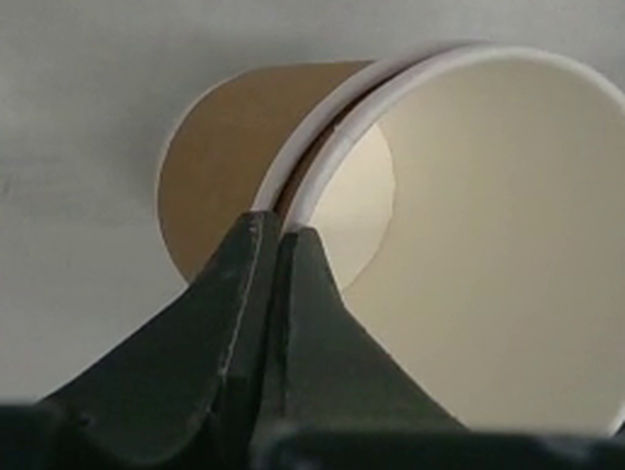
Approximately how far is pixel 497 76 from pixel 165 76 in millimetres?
114

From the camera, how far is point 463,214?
0.227 m

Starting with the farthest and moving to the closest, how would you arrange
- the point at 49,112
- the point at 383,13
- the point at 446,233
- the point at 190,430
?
the point at 383,13 > the point at 49,112 > the point at 446,233 > the point at 190,430

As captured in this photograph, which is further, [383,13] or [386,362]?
[383,13]

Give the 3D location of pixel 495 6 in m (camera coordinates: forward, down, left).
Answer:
(0.318, -0.078, -0.062)

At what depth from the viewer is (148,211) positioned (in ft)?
0.917

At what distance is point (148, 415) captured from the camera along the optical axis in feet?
0.253

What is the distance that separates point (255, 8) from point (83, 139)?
62 mm

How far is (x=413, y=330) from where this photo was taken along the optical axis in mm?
228

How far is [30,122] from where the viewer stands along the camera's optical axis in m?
0.252

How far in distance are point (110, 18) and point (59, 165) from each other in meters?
0.043

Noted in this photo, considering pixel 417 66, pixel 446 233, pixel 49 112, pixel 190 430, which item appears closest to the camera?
pixel 190 430

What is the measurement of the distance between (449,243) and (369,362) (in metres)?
0.142

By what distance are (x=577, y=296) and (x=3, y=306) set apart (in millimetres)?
155

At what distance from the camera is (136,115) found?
26.6cm

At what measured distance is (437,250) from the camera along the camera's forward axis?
0.233 m

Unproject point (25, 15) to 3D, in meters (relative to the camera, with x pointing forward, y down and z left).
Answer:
(0.241, -0.056, 0.074)

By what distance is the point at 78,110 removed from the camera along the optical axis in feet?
0.845

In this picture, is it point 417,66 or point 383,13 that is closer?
point 417,66

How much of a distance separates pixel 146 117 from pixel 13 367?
80 mm

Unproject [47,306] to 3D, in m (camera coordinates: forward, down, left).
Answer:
(0.273, 0.020, 0.075)

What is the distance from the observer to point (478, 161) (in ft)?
0.711

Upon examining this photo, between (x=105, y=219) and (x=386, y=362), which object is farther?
(x=105, y=219)
